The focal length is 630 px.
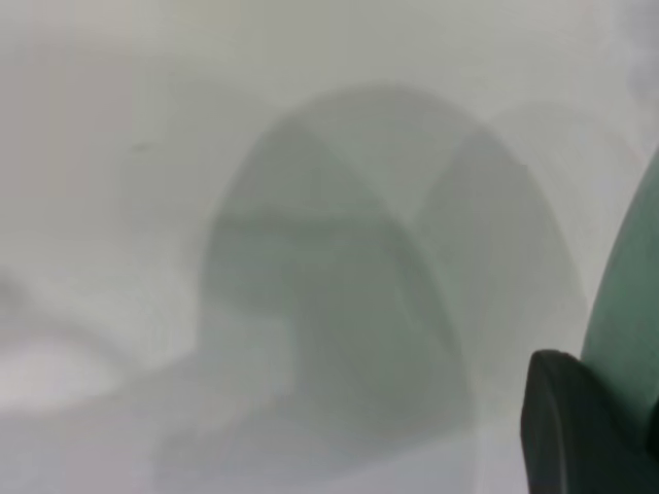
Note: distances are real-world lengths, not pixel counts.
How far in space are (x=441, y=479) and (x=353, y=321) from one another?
2.77 inches

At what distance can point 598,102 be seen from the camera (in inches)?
12.97

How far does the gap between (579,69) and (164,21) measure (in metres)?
0.219

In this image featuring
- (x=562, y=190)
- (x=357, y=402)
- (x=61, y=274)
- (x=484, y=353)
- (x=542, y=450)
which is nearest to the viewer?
(x=542, y=450)

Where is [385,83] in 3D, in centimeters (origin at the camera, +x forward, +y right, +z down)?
(23.8, 1.8, -6.4)

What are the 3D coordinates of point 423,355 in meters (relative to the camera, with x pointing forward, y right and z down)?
(0.237, 0.033, 0.038)

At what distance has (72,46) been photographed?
172 millimetres

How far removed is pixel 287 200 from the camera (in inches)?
8.15

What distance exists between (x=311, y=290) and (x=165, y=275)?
5.0 cm

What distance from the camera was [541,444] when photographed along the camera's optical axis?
0.377 feet

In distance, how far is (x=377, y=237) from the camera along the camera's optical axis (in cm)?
22.9

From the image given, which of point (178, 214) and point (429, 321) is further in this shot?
point (429, 321)

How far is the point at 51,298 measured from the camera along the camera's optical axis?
16.3 centimetres

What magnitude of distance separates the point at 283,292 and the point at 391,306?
46mm

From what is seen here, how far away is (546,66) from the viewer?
303mm

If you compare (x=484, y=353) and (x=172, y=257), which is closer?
(x=172, y=257)

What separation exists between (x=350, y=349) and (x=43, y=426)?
9.7cm

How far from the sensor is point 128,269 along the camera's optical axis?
0.571 feet

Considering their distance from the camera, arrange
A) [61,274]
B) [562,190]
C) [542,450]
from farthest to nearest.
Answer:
1. [562,190]
2. [61,274]
3. [542,450]

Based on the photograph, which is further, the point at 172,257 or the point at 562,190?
the point at 562,190

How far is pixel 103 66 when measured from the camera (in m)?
0.176

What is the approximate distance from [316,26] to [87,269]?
0.381ft

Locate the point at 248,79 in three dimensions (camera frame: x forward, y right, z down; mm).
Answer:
(202, -28, -56)
